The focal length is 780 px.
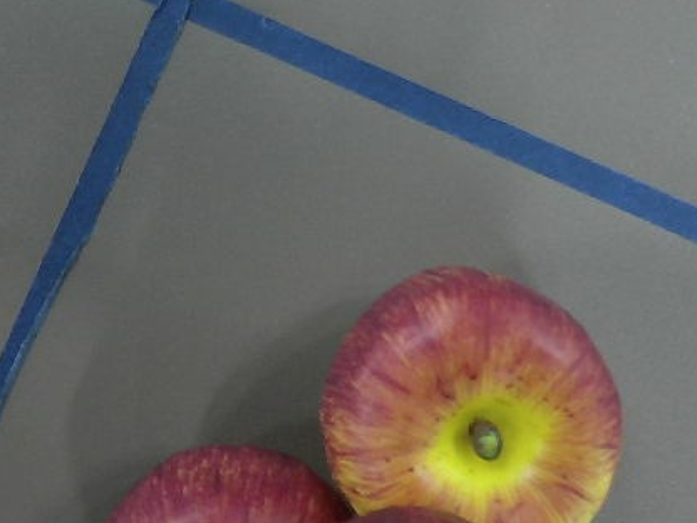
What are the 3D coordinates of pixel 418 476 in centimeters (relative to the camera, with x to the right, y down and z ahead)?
(1.5, 4.6, 16.5)

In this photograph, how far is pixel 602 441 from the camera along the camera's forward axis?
0.166m

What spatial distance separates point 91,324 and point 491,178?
0.123 m

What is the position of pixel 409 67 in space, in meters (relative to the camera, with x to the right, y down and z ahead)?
(0.018, -0.056, 0.225)

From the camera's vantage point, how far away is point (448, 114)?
8.85 inches

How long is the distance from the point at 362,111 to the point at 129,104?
67mm

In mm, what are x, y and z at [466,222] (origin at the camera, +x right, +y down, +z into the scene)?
(34, -11, 225)

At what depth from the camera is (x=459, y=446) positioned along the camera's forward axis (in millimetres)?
168

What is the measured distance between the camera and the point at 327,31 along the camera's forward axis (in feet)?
0.739

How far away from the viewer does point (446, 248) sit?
0.225 m

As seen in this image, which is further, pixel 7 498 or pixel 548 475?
pixel 7 498

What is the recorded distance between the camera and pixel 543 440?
16.6cm

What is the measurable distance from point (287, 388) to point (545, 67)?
0.119 metres

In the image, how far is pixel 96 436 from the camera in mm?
226

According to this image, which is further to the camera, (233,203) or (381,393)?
(233,203)

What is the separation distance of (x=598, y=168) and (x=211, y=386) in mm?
129

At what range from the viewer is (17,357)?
0.740 ft

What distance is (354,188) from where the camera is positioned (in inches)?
8.87

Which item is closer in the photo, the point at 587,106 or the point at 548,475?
the point at 548,475

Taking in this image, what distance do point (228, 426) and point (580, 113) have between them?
137mm

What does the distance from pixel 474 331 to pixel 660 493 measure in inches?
4.05
